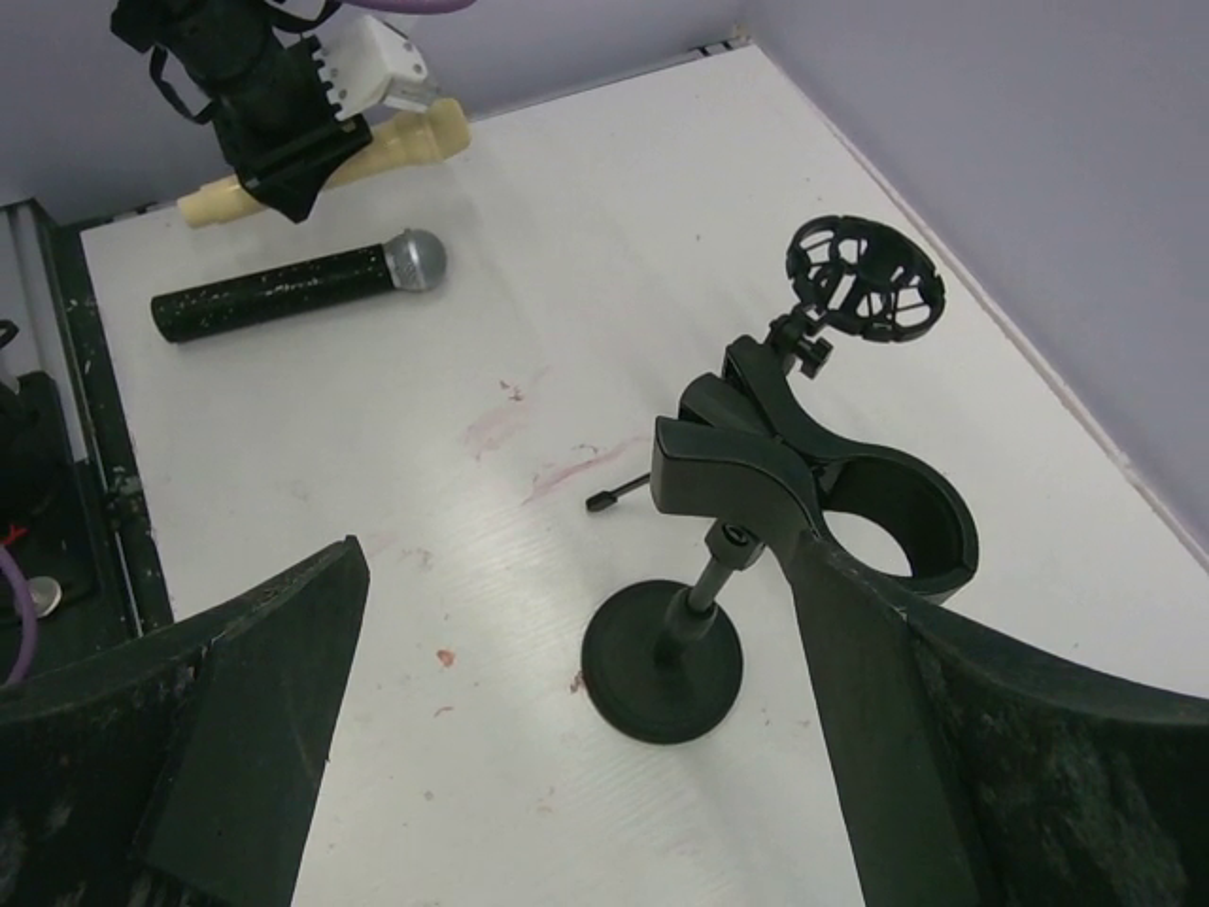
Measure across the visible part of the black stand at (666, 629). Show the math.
Actual size ≈ 10.2 cm
Opposite edges: (594, 618), (740, 641)
Size in the image = √((740 − 594)² + (641 − 618)²) = 148 px
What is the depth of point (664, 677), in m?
0.50
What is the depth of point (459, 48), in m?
0.72
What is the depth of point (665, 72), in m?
0.79
